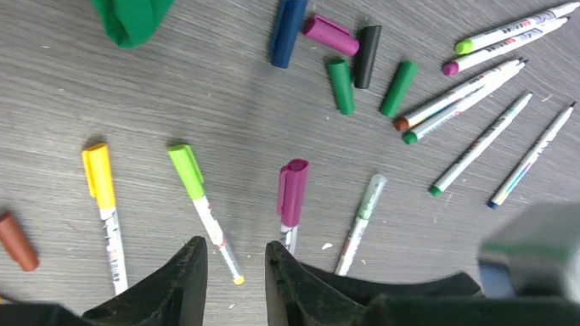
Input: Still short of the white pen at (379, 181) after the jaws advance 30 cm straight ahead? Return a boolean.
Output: False
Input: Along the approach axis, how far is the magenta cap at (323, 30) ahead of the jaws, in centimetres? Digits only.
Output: 14.4
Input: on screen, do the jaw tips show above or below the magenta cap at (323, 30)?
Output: Below
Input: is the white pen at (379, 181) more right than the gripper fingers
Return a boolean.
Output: True
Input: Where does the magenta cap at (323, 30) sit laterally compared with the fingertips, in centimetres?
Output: right by 5.4
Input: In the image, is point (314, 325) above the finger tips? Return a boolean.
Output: False
